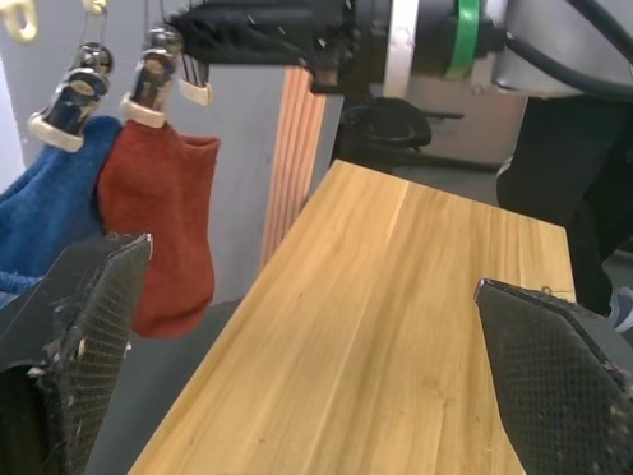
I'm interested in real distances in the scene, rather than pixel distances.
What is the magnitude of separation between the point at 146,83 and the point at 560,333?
180 millimetres

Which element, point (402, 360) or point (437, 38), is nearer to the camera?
point (437, 38)

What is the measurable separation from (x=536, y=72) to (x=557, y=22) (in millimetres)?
19

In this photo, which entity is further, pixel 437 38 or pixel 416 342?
pixel 416 342

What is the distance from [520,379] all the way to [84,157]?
185 millimetres

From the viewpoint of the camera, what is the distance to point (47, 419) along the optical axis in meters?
0.06

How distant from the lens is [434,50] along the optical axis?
0.21m

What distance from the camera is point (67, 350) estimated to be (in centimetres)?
6.1

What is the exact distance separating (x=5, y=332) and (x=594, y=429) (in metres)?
0.08

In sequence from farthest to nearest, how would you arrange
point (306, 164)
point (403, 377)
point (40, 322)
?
point (306, 164) → point (403, 377) → point (40, 322)

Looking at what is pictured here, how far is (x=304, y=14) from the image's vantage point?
7.96 inches

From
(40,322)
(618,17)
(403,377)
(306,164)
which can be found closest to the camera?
(40,322)

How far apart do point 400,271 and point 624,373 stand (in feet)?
1.33

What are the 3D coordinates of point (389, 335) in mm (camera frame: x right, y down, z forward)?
(58, 78, 406)

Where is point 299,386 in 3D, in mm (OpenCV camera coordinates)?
(-12, 105, 353)

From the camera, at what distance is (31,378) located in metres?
0.06

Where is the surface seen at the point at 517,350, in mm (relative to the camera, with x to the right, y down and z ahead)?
(37, 21, 93)

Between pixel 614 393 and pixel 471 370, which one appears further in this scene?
pixel 471 370

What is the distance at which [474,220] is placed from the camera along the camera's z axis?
0.58 m

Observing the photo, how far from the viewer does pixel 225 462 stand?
0.30 metres

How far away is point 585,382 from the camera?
0.07 metres

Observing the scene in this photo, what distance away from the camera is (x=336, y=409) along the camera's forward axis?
1.140ft

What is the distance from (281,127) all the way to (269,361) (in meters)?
0.25
